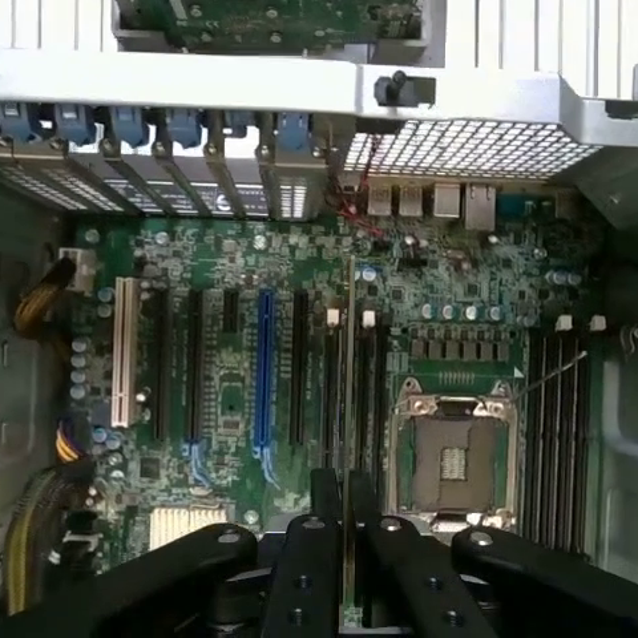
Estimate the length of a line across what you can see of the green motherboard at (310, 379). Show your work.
Physical span: about 27.2 cm
Endpoints: (71, 393), (527, 367)
Apparent span = sqrt((527 - 71)^2 + (393 - 367)^2) = 457 px
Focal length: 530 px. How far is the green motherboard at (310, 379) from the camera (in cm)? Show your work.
Depth = focal length * physical span / apparent span = 530 * 27.2 / 457 = 31.5 cm
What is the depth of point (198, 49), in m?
0.313
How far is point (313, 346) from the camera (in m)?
0.315
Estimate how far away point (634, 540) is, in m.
0.288
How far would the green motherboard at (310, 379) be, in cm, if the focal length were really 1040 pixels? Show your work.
Depth = focal length * physical span / apparent span = 1040 * 27.2 / 457 = 61.9 cm
